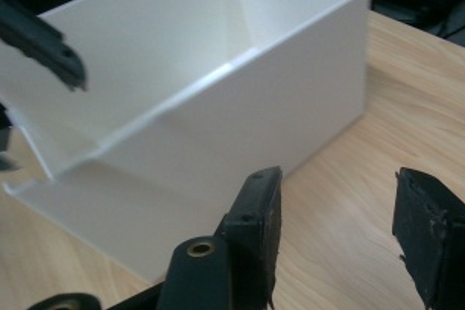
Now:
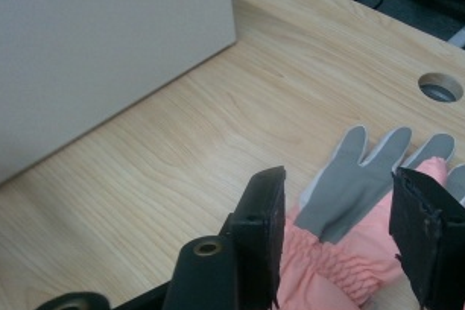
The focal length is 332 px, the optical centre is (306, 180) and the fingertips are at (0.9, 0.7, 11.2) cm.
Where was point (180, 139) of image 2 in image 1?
[318, 231]
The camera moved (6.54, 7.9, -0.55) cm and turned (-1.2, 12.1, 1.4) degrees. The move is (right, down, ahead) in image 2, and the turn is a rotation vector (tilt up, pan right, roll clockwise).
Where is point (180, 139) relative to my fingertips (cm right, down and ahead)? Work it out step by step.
Match in image 1: (318, 231)
Lens distortion: small
Corrected for the turn = (318, 231) rotated by (1.2, -12.1, -1.4) degrees = (249, 225)
Shift in y = 225 - 139 = 86 px
Pixels from centre = 225 - 180 = 45 px
Depth = (focal length · move down - pixels from centre · move ahead) / shift = (332 · 7.9 - 45 · (-0.55)) / 86 = (2622.8 - (-24.75)) / 86 = 2647.55 / 86 = 30.8 cm
Right of the camera ≈ -11.8 cm
Down from the camera ≈ -3.9 cm
Offset = (right, down, depth) - fingertips = (-11.8, -3.9, 30.8) - (0.9, 0.7, 11.2) = (-12.7, -4.6, 19.6) cm
Would closing now pinch that exact spot? no
